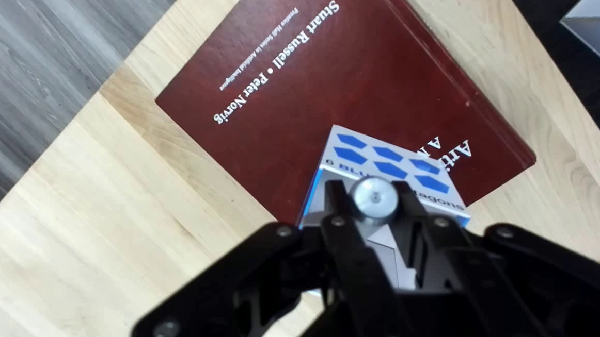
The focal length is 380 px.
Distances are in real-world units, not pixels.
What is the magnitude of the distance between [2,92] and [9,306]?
123.4 cm

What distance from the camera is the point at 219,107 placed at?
31.1 cm

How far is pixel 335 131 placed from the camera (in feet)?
0.94

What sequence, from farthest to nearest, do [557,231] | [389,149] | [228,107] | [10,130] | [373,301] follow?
1. [10,130]
2. [557,231]
3. [228,107]
4. [389,149]
5. [373,301]

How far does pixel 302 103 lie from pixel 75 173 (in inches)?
10.41

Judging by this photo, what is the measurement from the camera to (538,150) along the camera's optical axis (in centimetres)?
32.2

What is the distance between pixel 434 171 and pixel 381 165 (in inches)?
1.92

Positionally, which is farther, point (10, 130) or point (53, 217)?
point (10, 130)

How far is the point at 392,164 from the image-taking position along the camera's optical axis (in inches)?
10.11

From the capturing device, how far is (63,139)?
387 millimetres

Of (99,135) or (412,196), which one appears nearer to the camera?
(412,196)

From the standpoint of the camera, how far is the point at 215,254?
0.41 meters

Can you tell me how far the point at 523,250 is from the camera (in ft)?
0.37

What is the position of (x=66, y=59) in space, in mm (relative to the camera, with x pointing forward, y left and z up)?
(1299, 799, 376)

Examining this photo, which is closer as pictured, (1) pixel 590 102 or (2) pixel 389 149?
(2) pixel 389 149

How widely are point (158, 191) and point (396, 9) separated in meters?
0.28

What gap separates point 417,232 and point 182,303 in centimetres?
8.3

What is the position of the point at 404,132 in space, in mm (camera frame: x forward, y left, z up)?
(295, -81, 28)

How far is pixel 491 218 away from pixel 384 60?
18.5 centimetres

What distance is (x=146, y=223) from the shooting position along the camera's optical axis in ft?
1.34

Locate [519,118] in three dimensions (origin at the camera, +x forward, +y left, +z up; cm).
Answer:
(31.5, -18.2, 4.1)

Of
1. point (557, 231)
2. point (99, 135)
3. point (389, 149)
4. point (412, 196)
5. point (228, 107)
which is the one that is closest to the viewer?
point (412, 196)

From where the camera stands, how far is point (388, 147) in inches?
11.35
